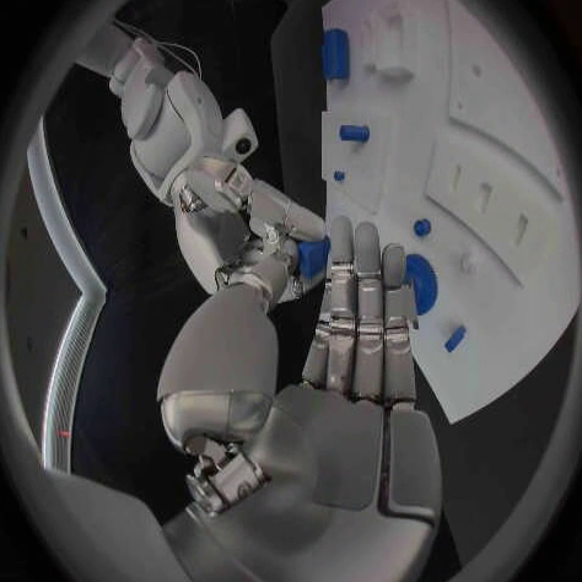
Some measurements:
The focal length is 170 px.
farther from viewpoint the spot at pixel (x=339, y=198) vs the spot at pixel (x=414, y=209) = spot at pixel (x=339, y=198)
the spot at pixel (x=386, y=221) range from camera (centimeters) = 19.2
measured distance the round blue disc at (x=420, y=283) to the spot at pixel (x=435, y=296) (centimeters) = 2.1
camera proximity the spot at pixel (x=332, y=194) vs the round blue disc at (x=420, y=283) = round blue disc at (x=420, y=283)
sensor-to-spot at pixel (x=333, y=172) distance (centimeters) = 26.4
